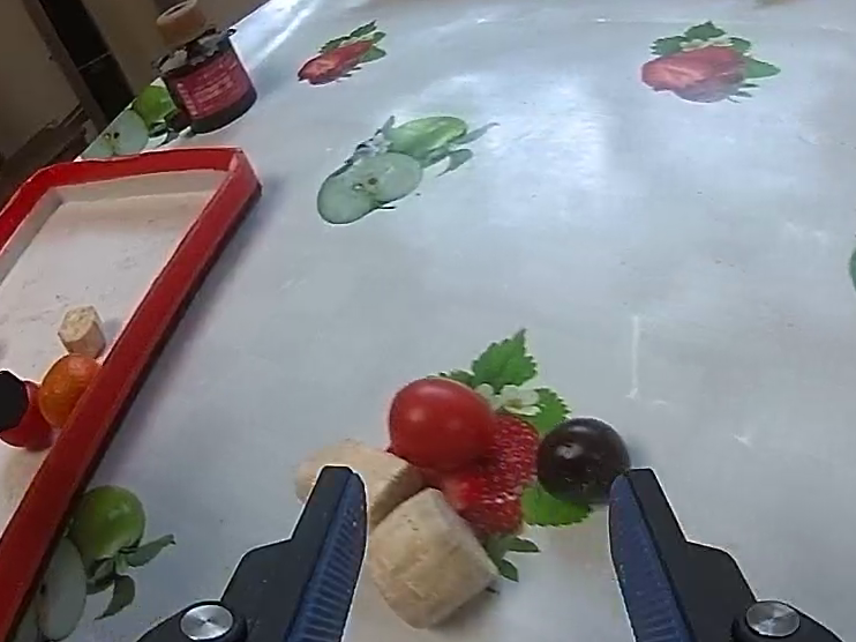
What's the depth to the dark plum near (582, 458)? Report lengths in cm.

About 20.0 cm.

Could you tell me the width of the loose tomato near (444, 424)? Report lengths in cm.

My estimate is 3.5 cm.

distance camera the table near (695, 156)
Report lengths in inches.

12.3 in, roughly.

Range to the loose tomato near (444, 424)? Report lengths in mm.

About 219 mm from the camera.

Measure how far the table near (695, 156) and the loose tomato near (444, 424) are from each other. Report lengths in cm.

~17.7 cm

